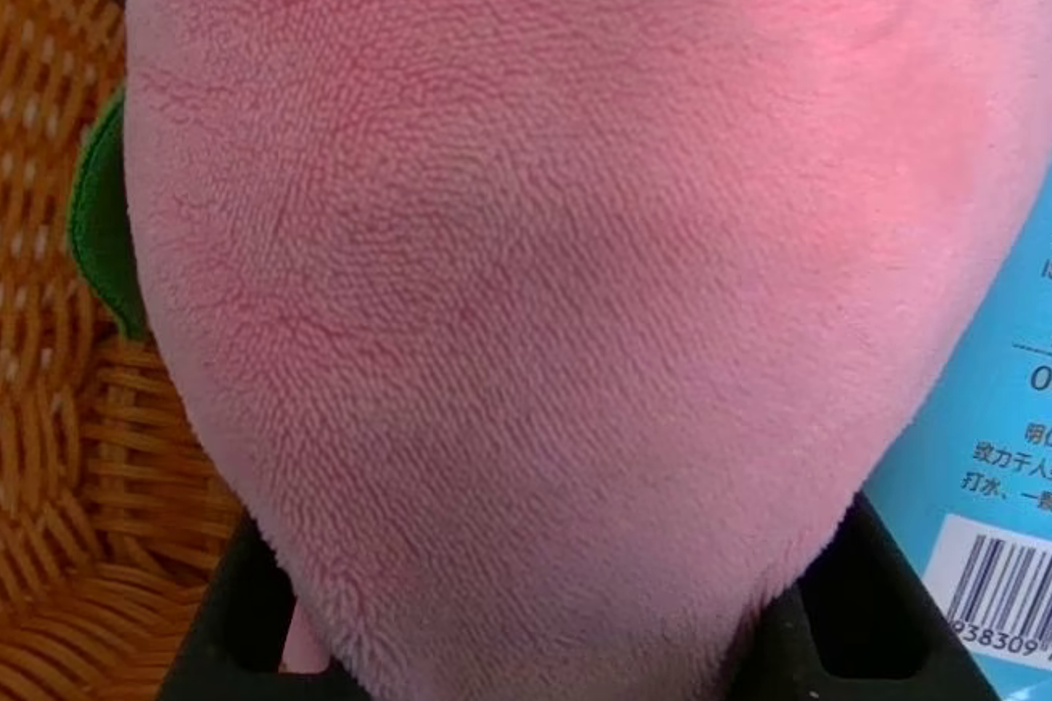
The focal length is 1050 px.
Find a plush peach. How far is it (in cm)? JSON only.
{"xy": [578, 227], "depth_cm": 6.7}
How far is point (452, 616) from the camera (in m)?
0.079
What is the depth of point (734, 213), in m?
0.067
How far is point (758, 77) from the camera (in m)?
0.065
